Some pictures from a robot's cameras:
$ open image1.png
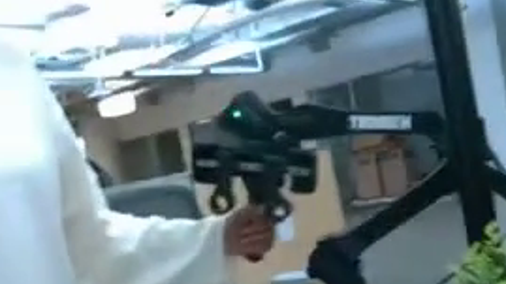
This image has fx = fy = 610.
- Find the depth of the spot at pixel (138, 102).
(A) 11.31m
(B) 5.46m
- B
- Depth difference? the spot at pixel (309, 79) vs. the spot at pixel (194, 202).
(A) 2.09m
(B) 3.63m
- B
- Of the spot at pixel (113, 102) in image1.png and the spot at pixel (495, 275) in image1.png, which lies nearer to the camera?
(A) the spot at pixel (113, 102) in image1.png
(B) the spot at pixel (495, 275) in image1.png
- B
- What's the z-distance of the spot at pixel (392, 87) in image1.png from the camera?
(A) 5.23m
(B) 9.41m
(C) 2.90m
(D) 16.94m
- A
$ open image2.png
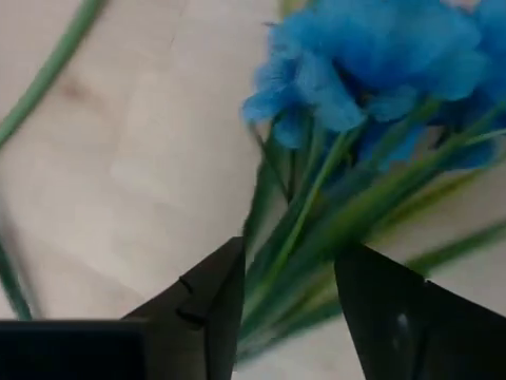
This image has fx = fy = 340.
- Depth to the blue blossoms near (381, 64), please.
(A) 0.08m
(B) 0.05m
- A
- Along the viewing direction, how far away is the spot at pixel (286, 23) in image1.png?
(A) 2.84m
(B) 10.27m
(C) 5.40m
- C
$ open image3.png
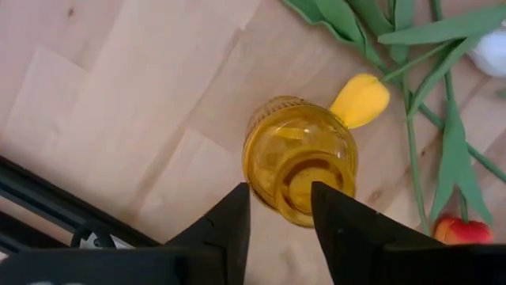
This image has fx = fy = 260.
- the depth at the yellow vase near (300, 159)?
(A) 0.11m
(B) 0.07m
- A
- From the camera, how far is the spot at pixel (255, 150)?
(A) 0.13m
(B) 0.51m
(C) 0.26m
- A
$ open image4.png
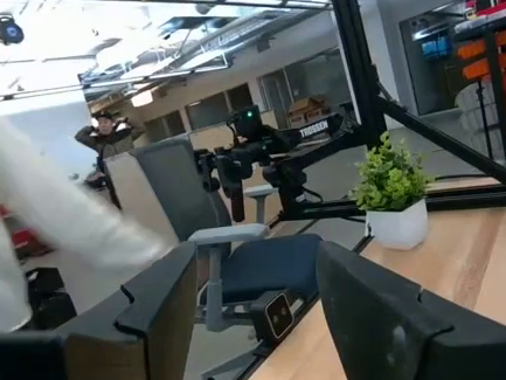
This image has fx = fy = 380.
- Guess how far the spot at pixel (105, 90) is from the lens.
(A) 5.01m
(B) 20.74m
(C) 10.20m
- A
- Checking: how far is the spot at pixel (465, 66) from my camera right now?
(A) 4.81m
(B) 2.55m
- B
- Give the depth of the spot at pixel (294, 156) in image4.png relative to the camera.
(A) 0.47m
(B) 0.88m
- B
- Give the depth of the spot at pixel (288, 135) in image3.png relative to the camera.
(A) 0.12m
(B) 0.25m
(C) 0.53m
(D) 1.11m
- A
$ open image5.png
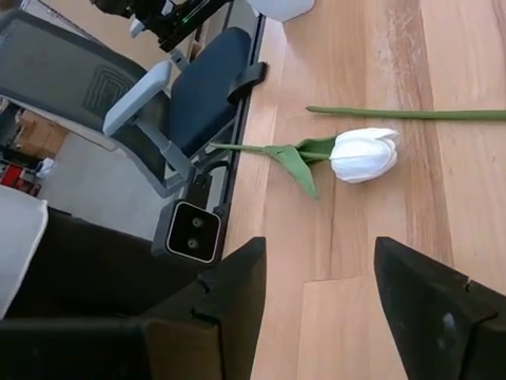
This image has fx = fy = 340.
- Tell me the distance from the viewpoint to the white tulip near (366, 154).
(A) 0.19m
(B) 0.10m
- A
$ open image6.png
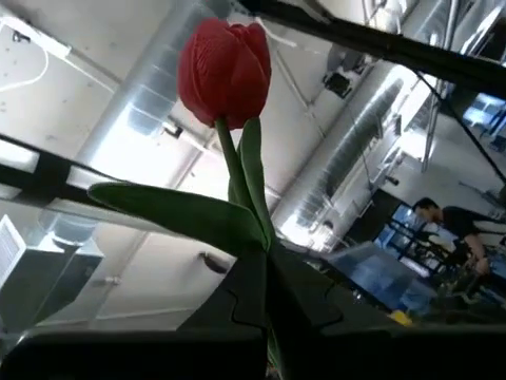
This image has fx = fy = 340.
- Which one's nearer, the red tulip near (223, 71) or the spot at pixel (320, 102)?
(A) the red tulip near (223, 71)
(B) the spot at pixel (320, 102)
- A
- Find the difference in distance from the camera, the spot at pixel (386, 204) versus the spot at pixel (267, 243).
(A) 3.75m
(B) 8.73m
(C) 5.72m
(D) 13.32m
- C
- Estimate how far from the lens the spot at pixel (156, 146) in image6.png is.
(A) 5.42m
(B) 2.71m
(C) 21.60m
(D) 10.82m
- B
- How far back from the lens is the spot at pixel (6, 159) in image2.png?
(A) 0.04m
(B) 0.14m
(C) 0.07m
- B
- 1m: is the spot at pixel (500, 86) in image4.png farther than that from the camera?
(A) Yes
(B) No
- A
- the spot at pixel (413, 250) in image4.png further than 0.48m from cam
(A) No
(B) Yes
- B
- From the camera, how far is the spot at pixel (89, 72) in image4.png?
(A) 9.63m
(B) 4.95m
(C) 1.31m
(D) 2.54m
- B
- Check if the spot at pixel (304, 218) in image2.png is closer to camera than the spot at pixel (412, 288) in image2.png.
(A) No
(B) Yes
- A
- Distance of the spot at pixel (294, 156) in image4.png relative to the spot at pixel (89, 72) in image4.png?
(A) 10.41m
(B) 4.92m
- B
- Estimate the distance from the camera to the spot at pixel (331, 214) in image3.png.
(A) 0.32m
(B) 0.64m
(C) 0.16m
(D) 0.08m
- D
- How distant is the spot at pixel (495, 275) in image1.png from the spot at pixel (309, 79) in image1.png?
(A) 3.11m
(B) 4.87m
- B
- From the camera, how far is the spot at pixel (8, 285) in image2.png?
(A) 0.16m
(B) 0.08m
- A
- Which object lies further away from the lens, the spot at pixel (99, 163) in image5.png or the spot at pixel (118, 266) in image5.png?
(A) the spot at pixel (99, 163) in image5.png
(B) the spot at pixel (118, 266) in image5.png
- A
